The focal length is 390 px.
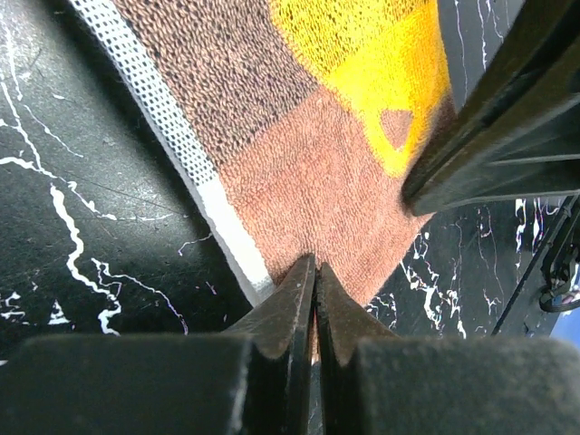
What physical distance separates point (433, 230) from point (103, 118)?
0.177 m

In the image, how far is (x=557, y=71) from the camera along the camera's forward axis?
0.129 m

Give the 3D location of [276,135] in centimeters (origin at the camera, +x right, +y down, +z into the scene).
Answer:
(-0.4, -2.5, 12.1)

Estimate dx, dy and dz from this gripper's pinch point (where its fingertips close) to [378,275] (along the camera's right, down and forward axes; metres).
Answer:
(0.030, 0.006, 0.022)

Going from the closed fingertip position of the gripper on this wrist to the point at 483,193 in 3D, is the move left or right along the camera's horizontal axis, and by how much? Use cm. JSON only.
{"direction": "right", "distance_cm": 7.8}

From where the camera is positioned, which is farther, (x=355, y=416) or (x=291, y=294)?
(x=291, y=294)

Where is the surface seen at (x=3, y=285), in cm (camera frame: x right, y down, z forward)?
(-6.6, 1.6, 9.4)

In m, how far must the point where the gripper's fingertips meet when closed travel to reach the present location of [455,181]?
0.072

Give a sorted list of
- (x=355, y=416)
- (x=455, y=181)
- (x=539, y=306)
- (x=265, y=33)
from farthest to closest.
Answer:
(x=539, y=306), (x=455, y=181), (x=265, y=33), (x=355, y=416)

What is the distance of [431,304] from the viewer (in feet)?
0.755

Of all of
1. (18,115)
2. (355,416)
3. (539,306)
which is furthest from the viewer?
(539,306)

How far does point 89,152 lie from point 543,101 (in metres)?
0.146

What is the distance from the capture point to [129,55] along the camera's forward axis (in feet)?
0.302

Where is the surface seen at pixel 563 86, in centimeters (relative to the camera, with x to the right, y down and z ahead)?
(9.4, -4.5, 12.7)

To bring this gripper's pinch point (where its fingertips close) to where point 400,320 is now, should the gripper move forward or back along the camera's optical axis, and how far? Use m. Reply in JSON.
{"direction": "forward", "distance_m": 0.061}

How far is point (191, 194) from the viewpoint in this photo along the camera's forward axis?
109mm

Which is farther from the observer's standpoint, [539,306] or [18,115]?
[539,306]

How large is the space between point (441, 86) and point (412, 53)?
2.8 cm

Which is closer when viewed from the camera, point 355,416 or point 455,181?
point 355,416

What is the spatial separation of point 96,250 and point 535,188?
176 millimetres

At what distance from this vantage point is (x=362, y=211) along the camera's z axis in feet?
0.507

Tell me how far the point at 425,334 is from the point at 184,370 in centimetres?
22.6

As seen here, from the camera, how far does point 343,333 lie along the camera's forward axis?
8.0 centimetres

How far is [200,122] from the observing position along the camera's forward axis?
0.104 m

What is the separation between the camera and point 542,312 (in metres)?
0.398

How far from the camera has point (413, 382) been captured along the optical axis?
0.100ft

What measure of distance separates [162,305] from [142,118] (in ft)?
0.178
